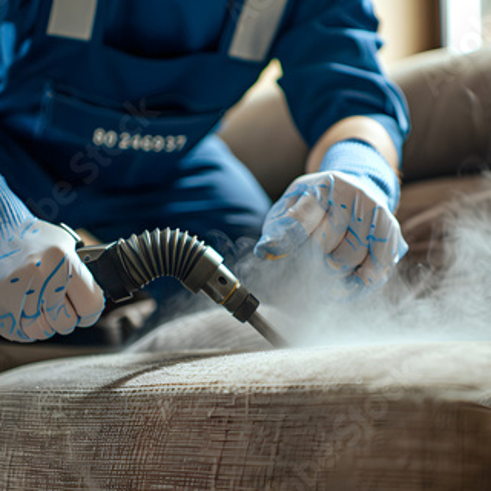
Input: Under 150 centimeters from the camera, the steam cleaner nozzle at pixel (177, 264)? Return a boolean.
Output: true
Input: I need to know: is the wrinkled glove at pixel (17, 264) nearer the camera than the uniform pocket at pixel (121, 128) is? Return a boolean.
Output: true
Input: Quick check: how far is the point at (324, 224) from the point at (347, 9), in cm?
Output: approximately 41.6 centimeters
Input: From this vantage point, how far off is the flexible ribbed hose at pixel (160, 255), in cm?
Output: approximately 89.0 centimeters
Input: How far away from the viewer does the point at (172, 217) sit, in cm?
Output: approximately 138.1 centimeters
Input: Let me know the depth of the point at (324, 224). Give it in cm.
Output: approximately 99.1 centimeters
